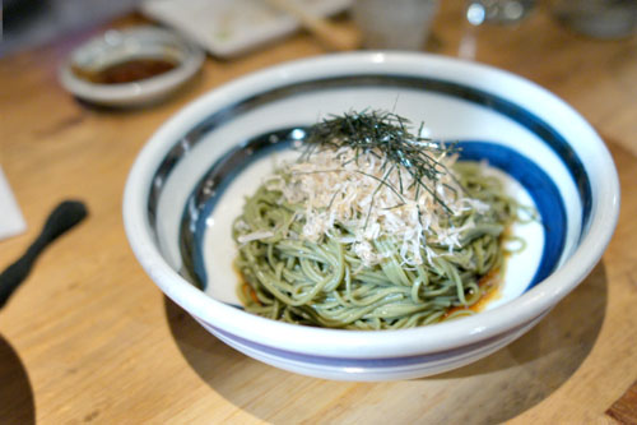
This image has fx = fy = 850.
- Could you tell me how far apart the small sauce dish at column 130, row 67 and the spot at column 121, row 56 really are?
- 2.0 cm
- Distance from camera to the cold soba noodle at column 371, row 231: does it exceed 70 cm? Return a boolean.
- false
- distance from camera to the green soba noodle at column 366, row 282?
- 37.3 cm
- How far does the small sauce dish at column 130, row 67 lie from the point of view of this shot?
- 55.3 cm
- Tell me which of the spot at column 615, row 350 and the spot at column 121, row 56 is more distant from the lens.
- the spot at column 121, row 56
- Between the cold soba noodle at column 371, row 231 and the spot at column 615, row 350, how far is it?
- 11.5 cm
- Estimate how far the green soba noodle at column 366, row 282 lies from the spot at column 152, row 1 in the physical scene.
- 34.1 cm
